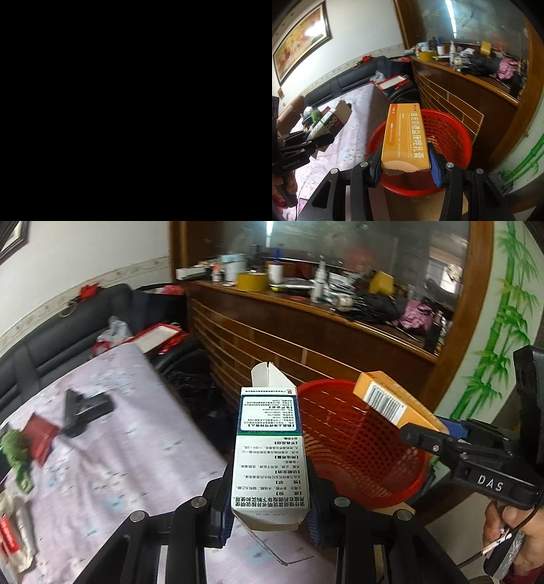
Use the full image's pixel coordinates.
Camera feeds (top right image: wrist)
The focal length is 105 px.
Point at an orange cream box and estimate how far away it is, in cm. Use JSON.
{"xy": [405, 138], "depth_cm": 10.8}
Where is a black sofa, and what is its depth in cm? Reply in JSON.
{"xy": [356, 76], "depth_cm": 130.1}
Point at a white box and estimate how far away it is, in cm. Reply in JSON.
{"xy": [326, 121], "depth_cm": 13.7}
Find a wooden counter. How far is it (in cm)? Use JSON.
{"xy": [459, 95], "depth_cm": 37.4}
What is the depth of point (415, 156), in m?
0.093
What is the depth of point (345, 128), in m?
0.344
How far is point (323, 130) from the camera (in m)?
0.133
